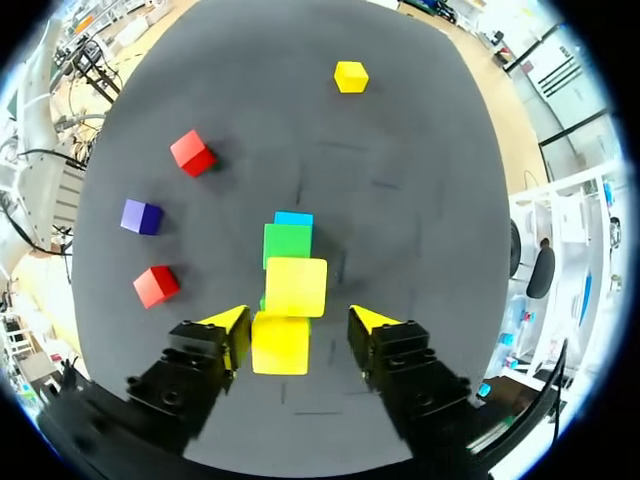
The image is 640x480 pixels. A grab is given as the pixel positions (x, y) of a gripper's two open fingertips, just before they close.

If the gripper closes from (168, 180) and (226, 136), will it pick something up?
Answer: Yes

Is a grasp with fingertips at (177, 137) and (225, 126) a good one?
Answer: No

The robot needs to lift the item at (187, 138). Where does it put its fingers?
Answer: [[176, 173], [216, 142]]

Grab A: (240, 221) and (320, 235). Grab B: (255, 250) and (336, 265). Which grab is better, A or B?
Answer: B

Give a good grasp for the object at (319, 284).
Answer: [[244, 302], [330, 311]]

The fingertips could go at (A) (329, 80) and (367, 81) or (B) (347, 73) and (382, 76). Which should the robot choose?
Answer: A

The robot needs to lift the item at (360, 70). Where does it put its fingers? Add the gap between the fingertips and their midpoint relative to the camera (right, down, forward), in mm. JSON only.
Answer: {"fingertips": [[323, 78], [373, 87]], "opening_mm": 65, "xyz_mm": [54, -186, 208]}

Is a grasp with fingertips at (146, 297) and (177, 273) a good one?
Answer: Yes

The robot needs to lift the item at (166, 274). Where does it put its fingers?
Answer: [[147, 267], [177, 304]]

